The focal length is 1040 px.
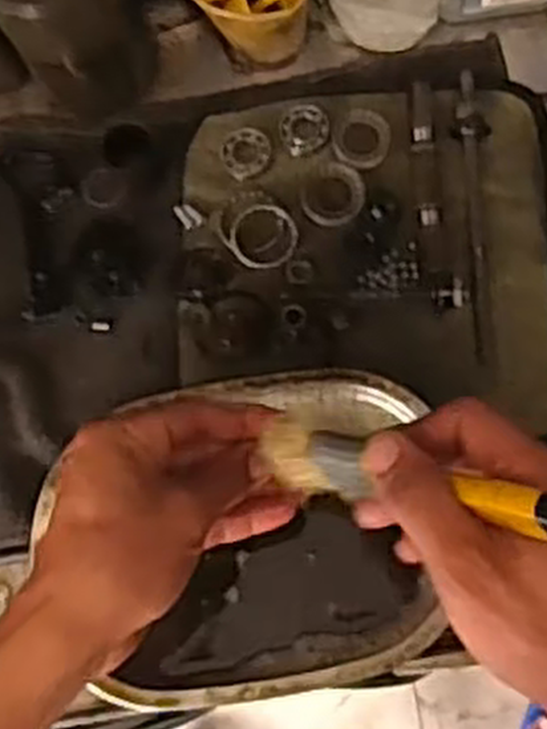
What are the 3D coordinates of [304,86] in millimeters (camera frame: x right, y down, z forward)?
(19, -169, 622)

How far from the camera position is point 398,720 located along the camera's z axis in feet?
4.391

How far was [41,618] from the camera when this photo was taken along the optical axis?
423 millimetres

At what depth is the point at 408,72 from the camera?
2.026 ft

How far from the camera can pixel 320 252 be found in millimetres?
609

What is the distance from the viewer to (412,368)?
1.931ft

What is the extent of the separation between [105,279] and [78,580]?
0.755ft

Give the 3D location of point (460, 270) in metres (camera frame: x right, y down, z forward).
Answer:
(0.109, -0.055, 0.601)

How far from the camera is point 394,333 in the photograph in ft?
1.958

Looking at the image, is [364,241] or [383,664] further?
[364,241]

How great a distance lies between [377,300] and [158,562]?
0.734ft

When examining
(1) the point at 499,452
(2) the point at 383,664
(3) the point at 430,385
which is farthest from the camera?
(3) the point at 430,385

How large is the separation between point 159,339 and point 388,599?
7.66 inches

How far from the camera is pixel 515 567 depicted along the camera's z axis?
1.279 ft

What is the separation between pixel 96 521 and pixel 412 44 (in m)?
0.359

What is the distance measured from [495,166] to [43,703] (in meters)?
0.377

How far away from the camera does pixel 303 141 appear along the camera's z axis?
0.618m

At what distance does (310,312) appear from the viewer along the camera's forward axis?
58.9 cm

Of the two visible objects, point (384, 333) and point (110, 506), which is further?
point (384, 333)

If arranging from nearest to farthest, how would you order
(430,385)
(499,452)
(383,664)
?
(499,452), (383,664), (430,385)

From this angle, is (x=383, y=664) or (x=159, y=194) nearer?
(x=383, y=664)

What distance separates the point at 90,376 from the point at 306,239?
5.75 inches

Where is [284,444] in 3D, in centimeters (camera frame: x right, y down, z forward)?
(0.5, 3.5, 47.3)
